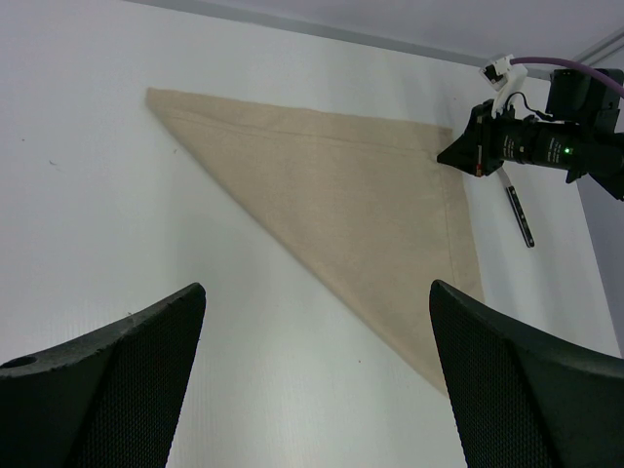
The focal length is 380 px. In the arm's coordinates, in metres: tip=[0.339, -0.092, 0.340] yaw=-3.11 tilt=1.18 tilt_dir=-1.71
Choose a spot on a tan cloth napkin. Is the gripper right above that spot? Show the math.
Tan cloth napkin: pixel (354, 194)
Where the gripper would land: (208, 321)
Offset right in the image ≈ 0.194 m
Offset up in the image ≈ 0.184 m
Image right, in the arm's axes = (cos(yaw), sin(yaw)) = (cos(-3.11), sin(-3.11)) = (-1.000, -0.032)
Image up, in the arm's axes = (-sin(yaw), cos(yaw)) = (0.032, -1.000)
Move = offset right × image right + offset up × image up = 0.194 × (-1.000, -0.032) + 0.184 × (0.032, -1.000) = (-0.188, -0.190) m
Target = tip + move = (0.339, -0.092) + (-0.188, -0.190) = (0.151, -0.282) m
Distance to move = √((-0.188)² + (-0.190)²) = 0.267 m
Lined up (within 0.02 m)? 0.267 ≥ 0.02, so no
